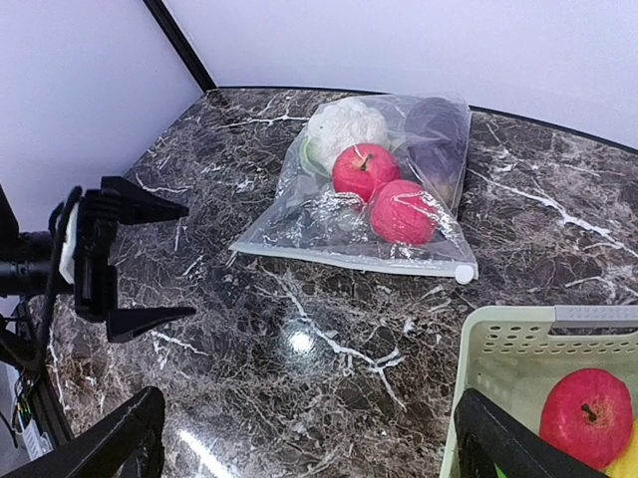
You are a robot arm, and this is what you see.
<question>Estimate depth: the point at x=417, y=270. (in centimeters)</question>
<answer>Around 27.9 centimeters.</answer>
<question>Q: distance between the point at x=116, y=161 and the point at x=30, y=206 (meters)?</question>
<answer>Straight line: 0.241 meters.</answer>
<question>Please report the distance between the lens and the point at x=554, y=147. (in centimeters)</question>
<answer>About 34.3 centimeters from the camera.</answer>
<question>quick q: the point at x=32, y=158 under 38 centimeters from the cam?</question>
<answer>No.</answer>
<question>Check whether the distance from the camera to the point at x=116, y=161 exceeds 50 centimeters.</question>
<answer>Yes.</answer>
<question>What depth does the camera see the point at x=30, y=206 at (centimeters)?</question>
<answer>The camera is 59.3 centimeters from the point at x=30, y=206.</answer>
